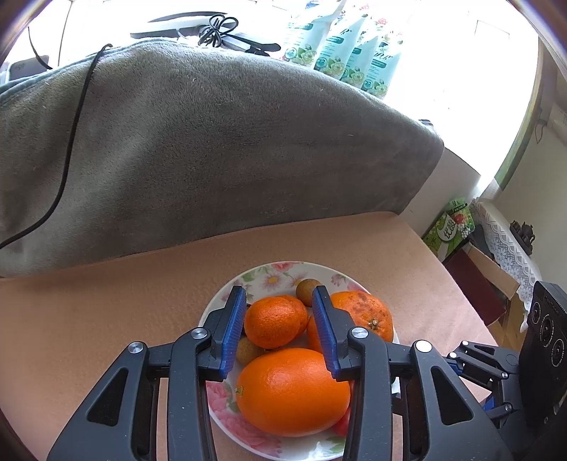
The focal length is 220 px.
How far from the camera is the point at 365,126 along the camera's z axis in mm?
202

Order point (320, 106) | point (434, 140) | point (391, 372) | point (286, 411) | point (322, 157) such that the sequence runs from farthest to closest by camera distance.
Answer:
point (434, 140)
point (322, 157)
point (320, 106)
point (286, 411)
point (391, 372)

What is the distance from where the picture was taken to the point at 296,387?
0.099 meters

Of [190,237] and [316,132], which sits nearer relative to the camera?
[316,132]

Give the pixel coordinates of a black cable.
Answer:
(71, 142)

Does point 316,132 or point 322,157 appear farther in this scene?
point 322,157

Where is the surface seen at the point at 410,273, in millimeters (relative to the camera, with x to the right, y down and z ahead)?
(201, 58, 288)

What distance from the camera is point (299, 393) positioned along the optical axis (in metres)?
0.096

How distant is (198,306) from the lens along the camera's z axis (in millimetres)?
180

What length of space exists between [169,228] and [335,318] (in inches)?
6.10

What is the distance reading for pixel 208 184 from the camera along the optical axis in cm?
16.5

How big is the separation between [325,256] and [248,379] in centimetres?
18.1

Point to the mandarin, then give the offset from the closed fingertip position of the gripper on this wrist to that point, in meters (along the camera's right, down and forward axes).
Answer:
[275,326], offset (-0.003, 0.022, -0.003)

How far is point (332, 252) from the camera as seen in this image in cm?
27.1

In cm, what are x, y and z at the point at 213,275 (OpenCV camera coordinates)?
(-6.4, 3.8, 20.4)

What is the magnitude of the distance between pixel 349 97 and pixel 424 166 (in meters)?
0.235

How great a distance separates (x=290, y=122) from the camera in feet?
0.530

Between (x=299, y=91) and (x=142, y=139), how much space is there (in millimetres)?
122

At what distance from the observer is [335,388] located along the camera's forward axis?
0.342ft
